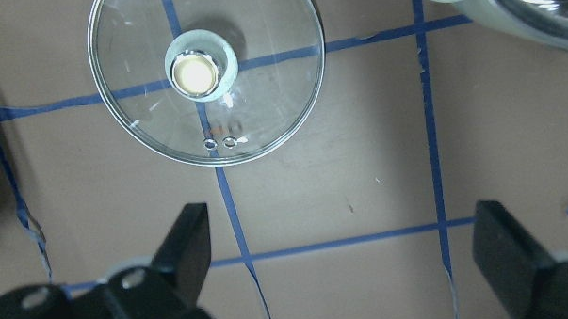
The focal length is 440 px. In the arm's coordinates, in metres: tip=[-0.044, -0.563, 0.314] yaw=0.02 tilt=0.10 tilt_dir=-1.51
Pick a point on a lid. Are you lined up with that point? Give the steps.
Lid: pixel (205, 41)
Going straight down, the gripper lands at: (325, 50)
Offset right in the image ~ -0.109 m
Offset up in the image ~ 0.019 m
Image right, in the arm's axes = (cos(yaw), sin(yaw)) = (cos(0.02), sin(0.02)) = (1.000, 0.020)
Image up, in the arm's axes = (-sin(yaw), cos(yaw)) = (-0.020, 1.000)
Move = offset right * image right + offset up * image up = -0.109 * (1.000, 0.020) + 0.019 * (-0.020, 1.000) = (-0.109, 0.017) m
Goal = tip + move = (-0.044, -0.563) + (-0.109, 0.017) = (-0.153, -0.546) m
Distance to move = sqrt((-0.109)**2 + 0.017**2) = 0.110 m
Lined up (within 0.02 m)? 0.110 >= 0.02, so no
